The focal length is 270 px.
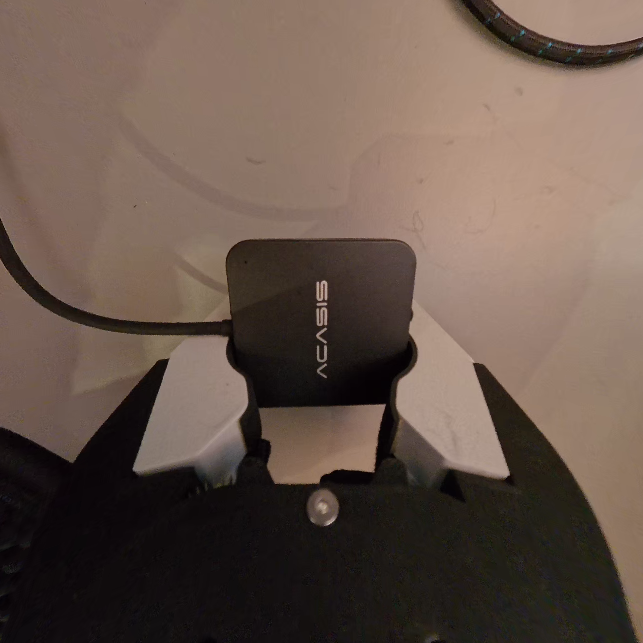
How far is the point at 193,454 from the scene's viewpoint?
0.201ft

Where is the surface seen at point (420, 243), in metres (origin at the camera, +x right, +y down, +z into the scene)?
(0.054, -0.042, 0.147)

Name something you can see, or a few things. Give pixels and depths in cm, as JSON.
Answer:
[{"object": "dark lead", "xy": [104, 322], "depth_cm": 9.7}, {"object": "pale tabletop", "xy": [313, 122], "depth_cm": 13.7}]

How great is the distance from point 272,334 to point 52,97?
169mm

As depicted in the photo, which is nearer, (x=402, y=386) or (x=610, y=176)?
(x=402, y=386)

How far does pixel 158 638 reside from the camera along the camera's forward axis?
36 millimetres

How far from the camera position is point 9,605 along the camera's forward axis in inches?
6.40

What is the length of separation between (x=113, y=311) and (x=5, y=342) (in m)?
0.07

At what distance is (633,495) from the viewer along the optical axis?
0.568 feet

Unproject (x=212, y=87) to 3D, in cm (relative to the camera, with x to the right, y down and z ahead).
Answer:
(-5.4, -11.6, 13.4)

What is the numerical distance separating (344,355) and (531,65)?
0.561ft

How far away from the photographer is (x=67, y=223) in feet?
0.47

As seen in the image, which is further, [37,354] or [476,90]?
[37,354]

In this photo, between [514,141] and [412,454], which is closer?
[412,454]

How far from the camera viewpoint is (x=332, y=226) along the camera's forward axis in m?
0.15

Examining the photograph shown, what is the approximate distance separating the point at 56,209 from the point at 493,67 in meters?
0.23

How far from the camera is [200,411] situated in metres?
0.07

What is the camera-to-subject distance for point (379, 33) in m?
0.13
